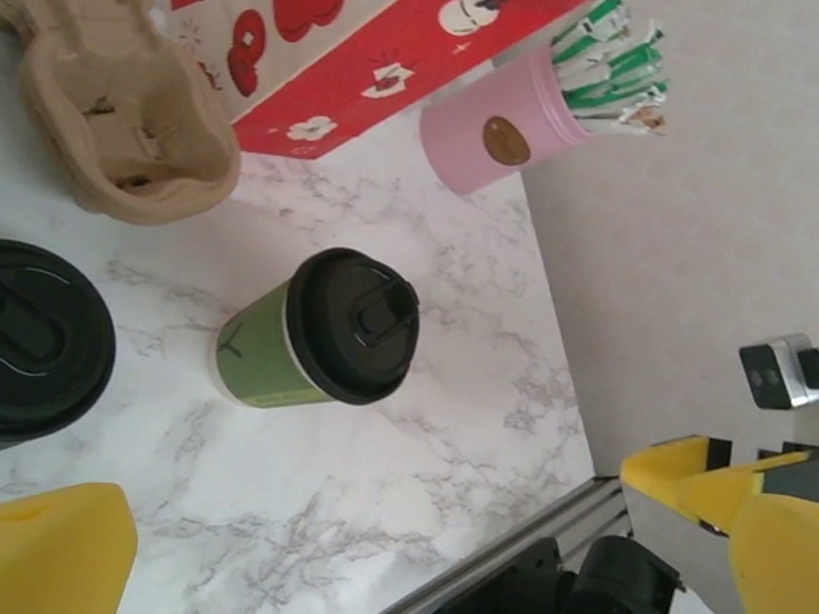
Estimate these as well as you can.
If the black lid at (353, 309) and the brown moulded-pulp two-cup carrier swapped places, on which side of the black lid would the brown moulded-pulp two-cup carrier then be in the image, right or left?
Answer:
right
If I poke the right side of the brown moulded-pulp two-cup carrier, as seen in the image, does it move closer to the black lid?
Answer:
no
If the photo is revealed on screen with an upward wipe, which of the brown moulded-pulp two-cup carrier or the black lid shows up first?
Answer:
the black lid
